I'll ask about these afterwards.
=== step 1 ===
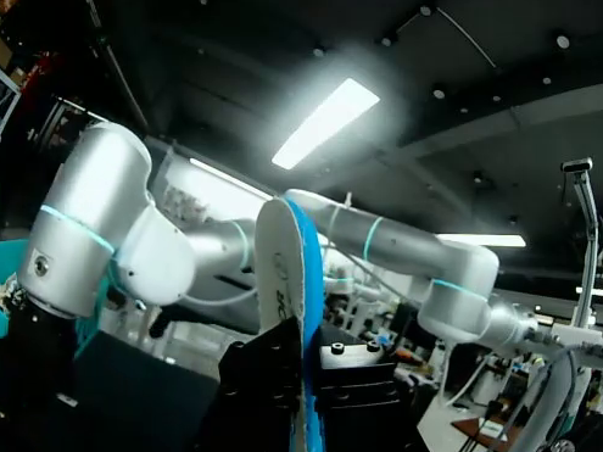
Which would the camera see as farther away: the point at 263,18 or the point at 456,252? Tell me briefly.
The point at 263,18 is further.

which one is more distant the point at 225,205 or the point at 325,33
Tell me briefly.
That would be the point at 225,205.

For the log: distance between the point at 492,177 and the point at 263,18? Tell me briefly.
About 2.93m apart.

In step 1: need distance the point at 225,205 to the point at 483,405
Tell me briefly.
Around 5.58m.

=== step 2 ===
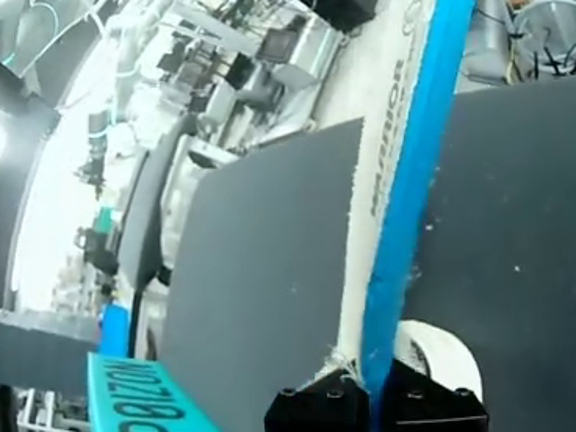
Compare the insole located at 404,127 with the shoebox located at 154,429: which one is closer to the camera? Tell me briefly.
Looks like the insole.

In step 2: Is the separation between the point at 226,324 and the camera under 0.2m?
No

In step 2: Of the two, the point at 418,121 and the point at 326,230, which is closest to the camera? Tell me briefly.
The point at 418,121.

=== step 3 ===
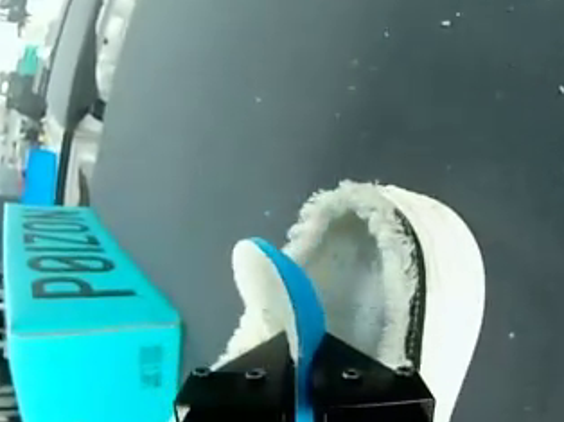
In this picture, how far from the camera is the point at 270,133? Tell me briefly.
Roughly 0.24m.

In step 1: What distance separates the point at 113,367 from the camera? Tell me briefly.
Approximately 0.43m.

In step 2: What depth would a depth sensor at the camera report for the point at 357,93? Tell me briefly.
I'd estimate 1.65m.

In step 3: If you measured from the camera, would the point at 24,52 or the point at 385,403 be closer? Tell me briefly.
The point at 385,403 sits closer.

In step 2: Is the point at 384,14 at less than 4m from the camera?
Yes

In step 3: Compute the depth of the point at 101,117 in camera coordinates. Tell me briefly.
1.13m, roughly.

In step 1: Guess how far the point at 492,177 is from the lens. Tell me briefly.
Around 2.34m.

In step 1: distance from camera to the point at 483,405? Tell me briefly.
I'd say 2.53m.

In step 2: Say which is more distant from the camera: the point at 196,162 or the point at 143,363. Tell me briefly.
The more distant is the point at 196,162.

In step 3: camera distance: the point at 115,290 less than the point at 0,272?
Yes

